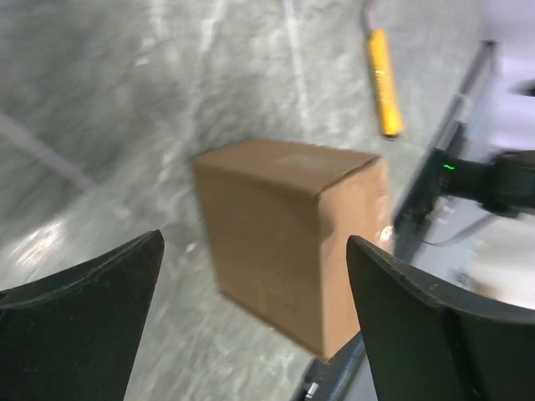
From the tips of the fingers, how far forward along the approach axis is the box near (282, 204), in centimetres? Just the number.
2.0
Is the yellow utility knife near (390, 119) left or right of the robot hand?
right
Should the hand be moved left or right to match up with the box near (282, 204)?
right
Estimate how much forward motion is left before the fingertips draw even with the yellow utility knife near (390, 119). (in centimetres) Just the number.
22.3
